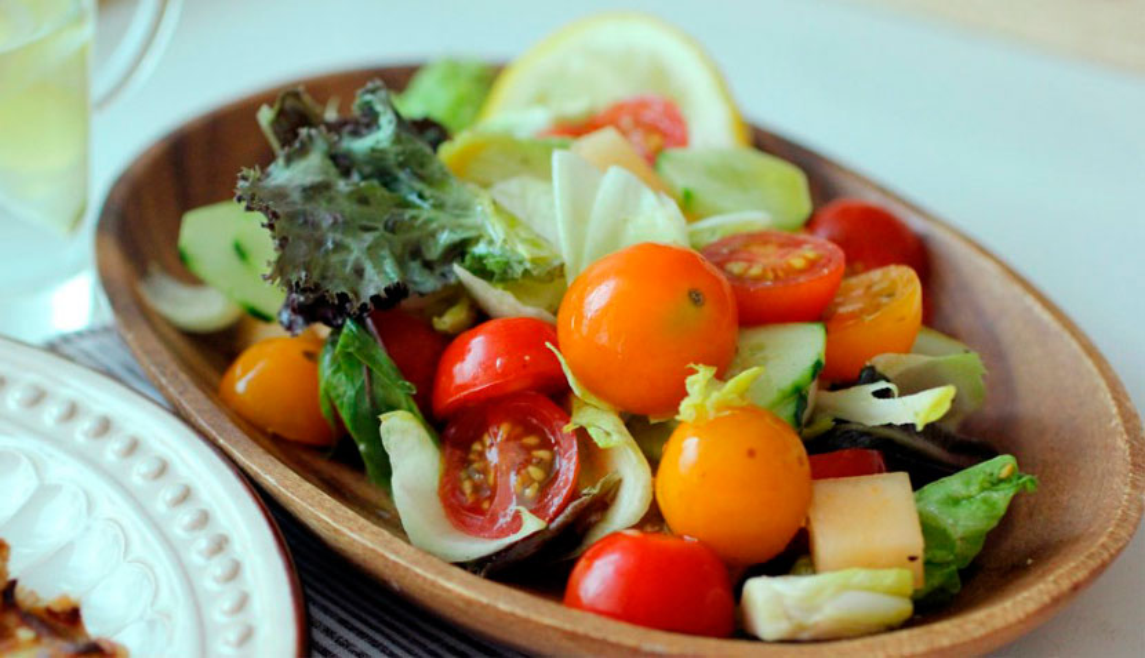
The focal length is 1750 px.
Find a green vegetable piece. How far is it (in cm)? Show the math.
Location: (378, 218)
Opposite edges: (237, 191), (558, 257)
Apparent span = sqrt((558 - 237)^2 + (257 - 191)^2) = 328 px
Physical span ≈ 6.0 cm
Depth = focal length * physical span / apparent span = 1750 * 6.0 / 328 = 32.0 cm
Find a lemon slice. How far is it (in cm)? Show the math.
Location: (621, 76)
Opposite edges: (511, 65), (726, 87)
Apparent span = sqrt((726 - 511)^2 + (87 - 65)^2) = 216 px
Physical span ≈ 5.1 cm
Depth = focal length * physical span / apparent span = 1750 * 5.1 / 216 = 41.3 cm
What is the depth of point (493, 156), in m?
0.350
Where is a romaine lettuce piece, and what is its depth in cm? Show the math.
Location: (827, 603)
Opposite edges: (742, 611), (909, 596)
Apparent span = sqrt((909 - 742)^2 + (611 - 596)^2) = 168 px
Physical span ≈ 2.6 cm
Depth = focal length * physical span / apparent span = 1750 * 2.6 / 168 = 27.1 cm
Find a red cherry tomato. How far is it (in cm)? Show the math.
Location: (654, 584)
Opposite edges: (573, 567), (734, 600)
Apparent span = sqrt((734 - 573)^2 + (600 - 567)^2) = 164 px
Physical span ≈ 2.5 cm
Depth = focal length * physical span / apparent span = 1750 * 2.5 / 164 = 26.7 cm
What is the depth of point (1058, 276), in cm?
41.3
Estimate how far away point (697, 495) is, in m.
0.277
